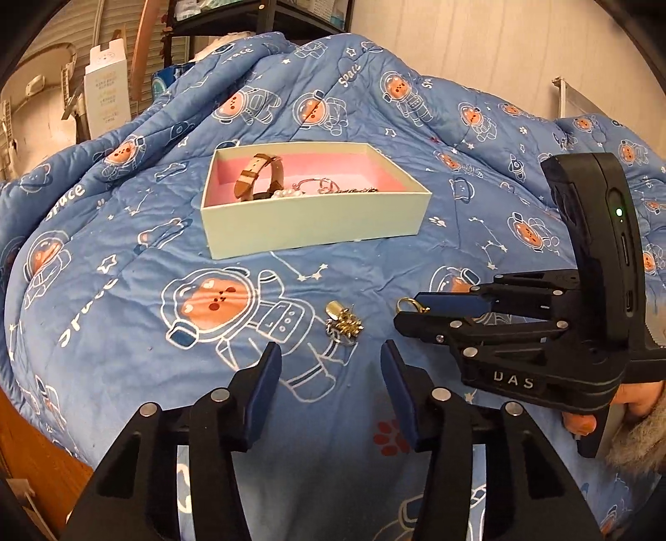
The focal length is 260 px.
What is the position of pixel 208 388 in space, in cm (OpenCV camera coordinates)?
(-6.5, 5.7, 11.4)

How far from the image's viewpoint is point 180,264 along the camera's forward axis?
0.177 meters

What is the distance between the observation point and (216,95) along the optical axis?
33.2 cm

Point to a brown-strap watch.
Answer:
(258,175)

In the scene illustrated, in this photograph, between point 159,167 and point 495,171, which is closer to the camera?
point 159,167

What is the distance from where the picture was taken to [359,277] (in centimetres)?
19.3

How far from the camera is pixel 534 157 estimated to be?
435 mm

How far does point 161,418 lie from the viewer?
5.9 centimetres

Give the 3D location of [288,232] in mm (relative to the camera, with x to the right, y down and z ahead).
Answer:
(-35, -38, 197)

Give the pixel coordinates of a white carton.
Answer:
(106, 98)

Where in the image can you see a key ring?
(344, 323)

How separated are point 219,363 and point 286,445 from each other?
0.188 feet

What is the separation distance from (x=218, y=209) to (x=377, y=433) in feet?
0.560

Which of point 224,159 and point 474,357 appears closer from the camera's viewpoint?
point 474,357

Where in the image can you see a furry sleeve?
(642, 444)

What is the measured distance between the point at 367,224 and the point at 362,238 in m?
0.016

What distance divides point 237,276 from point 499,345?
0.560ft

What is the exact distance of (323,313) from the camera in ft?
0.536

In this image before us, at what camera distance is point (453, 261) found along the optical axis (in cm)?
23.1

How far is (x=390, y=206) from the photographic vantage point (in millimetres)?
211

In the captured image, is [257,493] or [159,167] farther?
[159,167]
